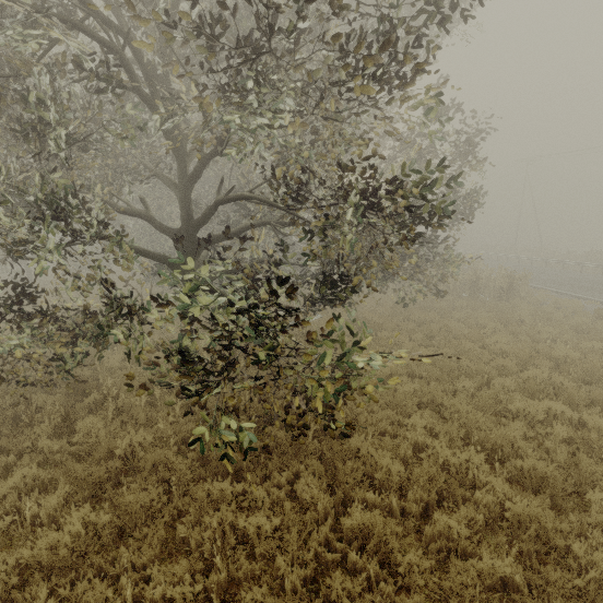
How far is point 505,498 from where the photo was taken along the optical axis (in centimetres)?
524

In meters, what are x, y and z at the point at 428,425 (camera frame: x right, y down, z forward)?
(2.54, 2.52, 7.05)

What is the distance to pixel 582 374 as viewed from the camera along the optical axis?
9446 mm

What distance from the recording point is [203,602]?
12.8ft

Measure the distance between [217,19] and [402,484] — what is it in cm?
718

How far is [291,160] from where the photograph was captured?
496 centimetres

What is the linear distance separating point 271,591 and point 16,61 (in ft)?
26.1

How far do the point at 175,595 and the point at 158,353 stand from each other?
830cm

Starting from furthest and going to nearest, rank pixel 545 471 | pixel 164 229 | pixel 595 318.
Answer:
pixel 595 318
pixel 164 229
pixel 545 471

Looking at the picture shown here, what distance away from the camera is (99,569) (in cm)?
417

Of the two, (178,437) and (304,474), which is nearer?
(304,474)

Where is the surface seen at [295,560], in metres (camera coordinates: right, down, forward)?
(-0.08, 3.28, 4.23)

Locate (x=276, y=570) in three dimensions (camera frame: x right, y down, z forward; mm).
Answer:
(-311, 3337, 4128)

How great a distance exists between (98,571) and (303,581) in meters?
2.62

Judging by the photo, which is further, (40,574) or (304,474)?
(304,474)

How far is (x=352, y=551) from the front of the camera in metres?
4.37

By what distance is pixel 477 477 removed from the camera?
5686mm

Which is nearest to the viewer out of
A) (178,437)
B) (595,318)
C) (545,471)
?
(545,471)

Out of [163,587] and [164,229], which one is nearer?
[163,587]

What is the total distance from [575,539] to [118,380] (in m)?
9.68

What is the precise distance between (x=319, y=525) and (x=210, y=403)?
3.83m
